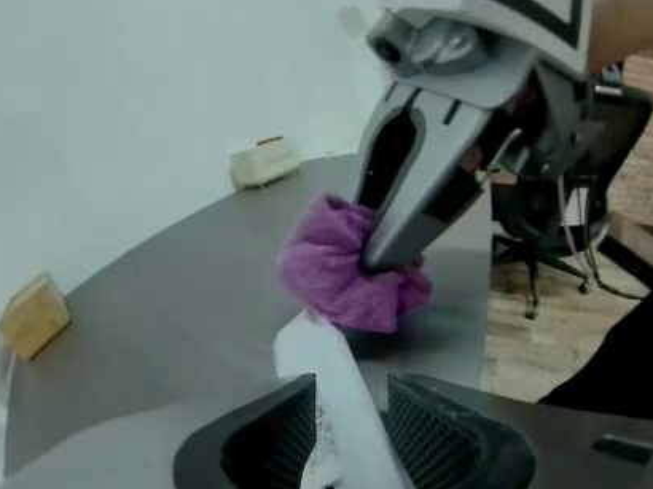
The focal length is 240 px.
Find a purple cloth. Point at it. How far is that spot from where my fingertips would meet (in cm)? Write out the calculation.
Where the fingertips would meet: at (367, 372), depth ≈ 11.0 cm
Purple cloth: at (317, 265), depth ≈ 12.9 cm
Forward = object depth − fingertip depth = 12.9 − 11.0 = 1.9 cm
Right of the fingertips ≈ -2.6 cm
Down from the fingertips ≈ -5.2 cm
Straight-line distance = √(forward² + right² + down²) = √(1.9² + (-2.6)² + (-5.2)²) = 6.1 cm
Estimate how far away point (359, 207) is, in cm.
13.7
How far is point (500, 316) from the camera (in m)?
1.006
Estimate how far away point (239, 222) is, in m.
0.466
